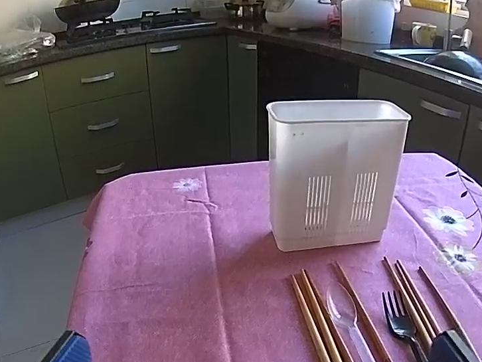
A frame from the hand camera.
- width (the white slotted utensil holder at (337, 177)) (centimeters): 14.0
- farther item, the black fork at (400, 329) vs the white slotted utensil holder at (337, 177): white slotted utensil holder
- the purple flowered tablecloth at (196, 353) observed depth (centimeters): 34.0
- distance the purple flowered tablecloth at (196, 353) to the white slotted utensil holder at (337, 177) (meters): 0.221
